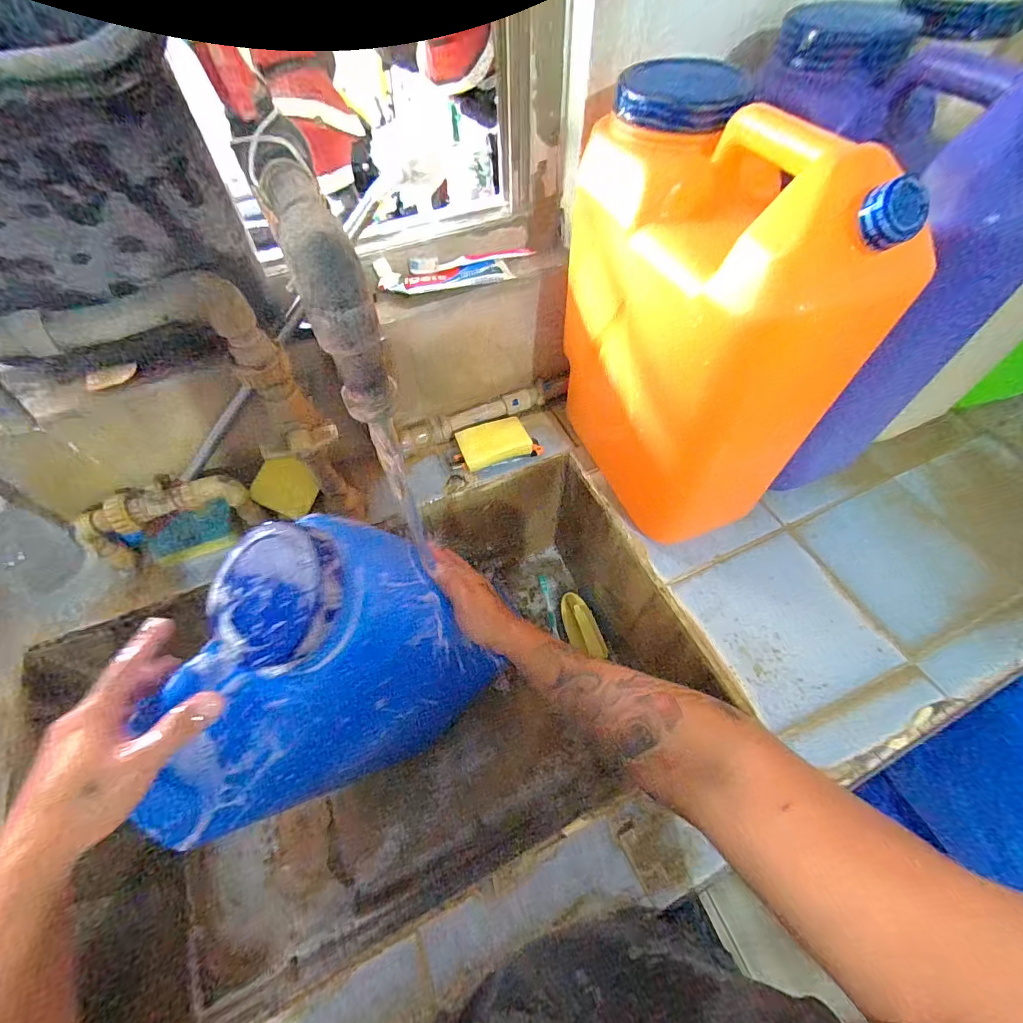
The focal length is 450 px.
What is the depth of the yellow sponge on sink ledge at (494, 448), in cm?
65.5
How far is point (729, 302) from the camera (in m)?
0.41
